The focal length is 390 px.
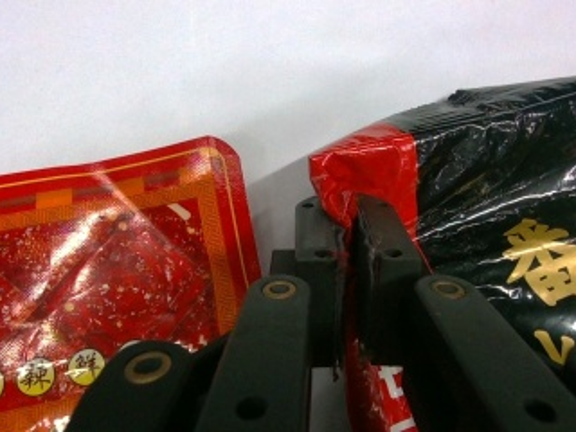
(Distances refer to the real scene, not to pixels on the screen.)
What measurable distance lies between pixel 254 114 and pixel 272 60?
2.3 centimetres

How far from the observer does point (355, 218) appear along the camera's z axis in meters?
0.088

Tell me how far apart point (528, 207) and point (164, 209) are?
0.094m

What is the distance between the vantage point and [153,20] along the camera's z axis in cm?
14.4

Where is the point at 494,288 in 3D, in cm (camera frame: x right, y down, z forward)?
(4.4, 1.6, 8.2)

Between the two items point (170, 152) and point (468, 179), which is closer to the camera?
point (468, 179)

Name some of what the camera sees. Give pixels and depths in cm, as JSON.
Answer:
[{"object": "orange packet", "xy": [76, 297], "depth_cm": 10.5}, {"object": "black-and-red packet", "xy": [544, 234], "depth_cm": 8.5}]

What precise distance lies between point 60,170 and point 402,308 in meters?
0.103

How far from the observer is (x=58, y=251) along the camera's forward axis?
10.8 cm

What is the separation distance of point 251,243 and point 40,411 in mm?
65

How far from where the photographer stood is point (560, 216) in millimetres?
87

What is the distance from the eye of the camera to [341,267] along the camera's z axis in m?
0.081

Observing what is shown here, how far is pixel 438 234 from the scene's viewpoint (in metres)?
0.089

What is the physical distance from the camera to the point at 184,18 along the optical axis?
5.69 inches

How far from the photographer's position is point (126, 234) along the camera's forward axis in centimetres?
10.9

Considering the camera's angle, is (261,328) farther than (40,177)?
No

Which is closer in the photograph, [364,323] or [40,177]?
[364,323]

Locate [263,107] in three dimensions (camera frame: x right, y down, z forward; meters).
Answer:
(-0.008, -0.037, 0.134)
